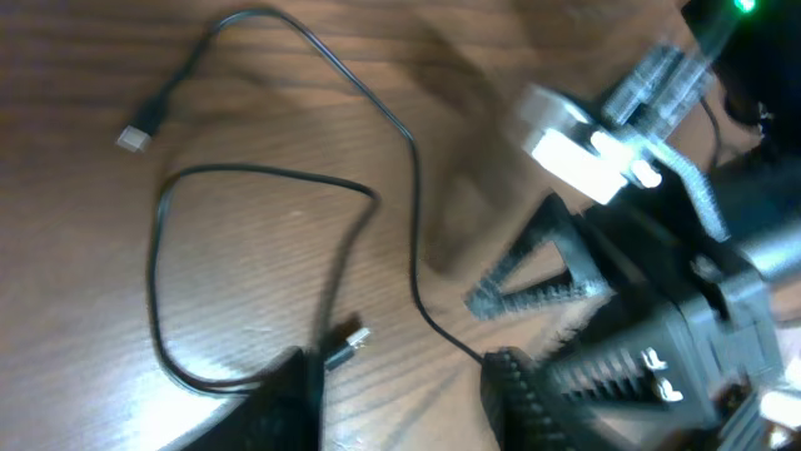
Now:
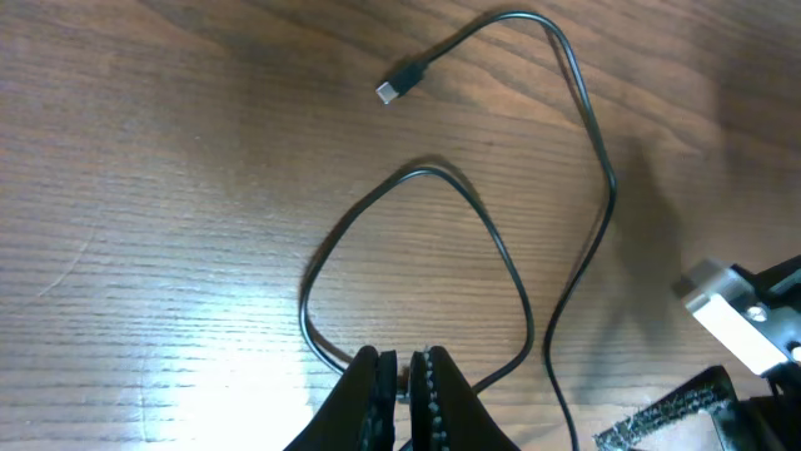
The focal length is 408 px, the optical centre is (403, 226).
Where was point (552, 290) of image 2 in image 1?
[401, 254]
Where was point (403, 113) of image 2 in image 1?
[165, 151]
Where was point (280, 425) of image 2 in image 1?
out of view
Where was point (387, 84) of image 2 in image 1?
[128, 130]
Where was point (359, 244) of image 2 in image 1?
[176, 296]
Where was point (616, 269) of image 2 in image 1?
[456, 211]
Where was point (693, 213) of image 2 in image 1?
[508, 133]
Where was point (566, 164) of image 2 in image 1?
[364, 136]
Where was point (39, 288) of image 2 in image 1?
out of view
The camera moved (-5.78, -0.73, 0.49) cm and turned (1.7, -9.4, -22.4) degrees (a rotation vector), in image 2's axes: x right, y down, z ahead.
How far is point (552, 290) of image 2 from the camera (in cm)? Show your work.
Match in image 1: (401, 254)
Lens distortion: small
Without the rotation = (401, 254) rotated by (-1.7, 9.4, 22.4) degrees = (454, 276)
Shift in x = 454 - 552 = -98 px
Pixels from centre = 454 - 403 = 51 px
Depth = (focal length · move right - pixels from centre · move ahead) / shift = (408 · (-5.78) - 51 · 0.49) / (-98) = (-2358.24 - 24.99) / (-98) = -2383.23 / (-98) = 24.3 cm
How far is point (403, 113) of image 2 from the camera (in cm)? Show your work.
Match in image 1: (165, 151)
Lens distortion: small
Without the rotation = (165, 151) rotated by (-1.7, 9.4, 22.4) degrees = (287, 102)
Shift in x = 287 - 403 = -116 px
Pixels from centre = 287 - 403 = -116 px
Depth = (focal length · move right - pixels from centre · move ahead) / shift = (408 · (-5.78) - (-116) · 0.49) / (-116) = (-2358.24 - (-56.84)) / (-116) = -2301.4 / (-116) = 19.8 cm
